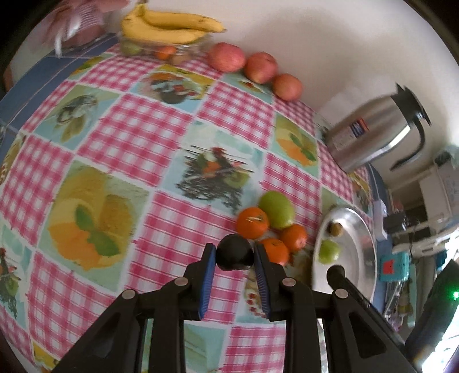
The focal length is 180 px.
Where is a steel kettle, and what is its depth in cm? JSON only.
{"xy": [375, 128], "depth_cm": 25.5}
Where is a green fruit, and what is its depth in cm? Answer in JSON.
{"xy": [279, 210], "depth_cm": 20.3}
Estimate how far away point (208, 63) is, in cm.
29.9
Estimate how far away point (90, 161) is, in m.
0.155
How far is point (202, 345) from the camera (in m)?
0.145
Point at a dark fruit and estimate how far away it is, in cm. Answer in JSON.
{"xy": [235, 253], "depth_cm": 11.4}
